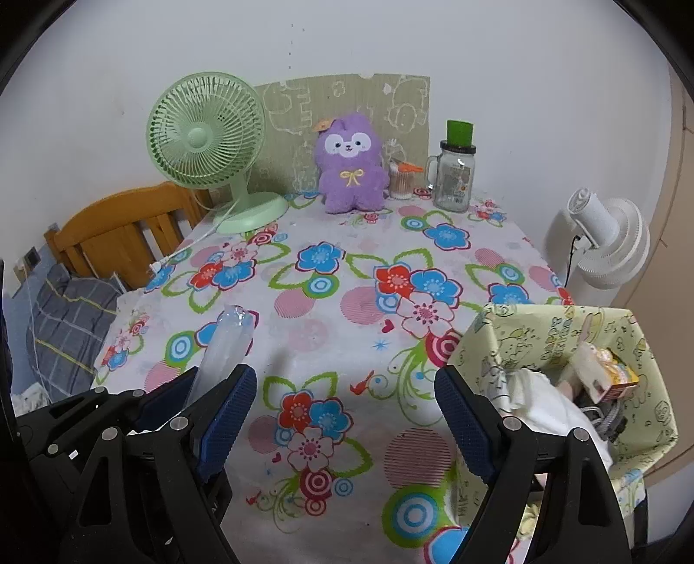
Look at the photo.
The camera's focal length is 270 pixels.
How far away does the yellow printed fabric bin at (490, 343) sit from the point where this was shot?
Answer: approximately 15.4 cm
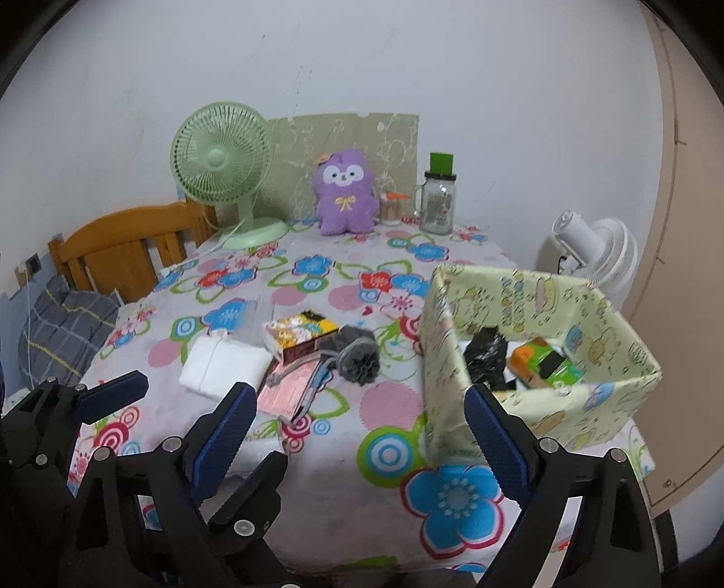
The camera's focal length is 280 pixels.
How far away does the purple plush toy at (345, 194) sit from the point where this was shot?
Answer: approximately 57.3 cm
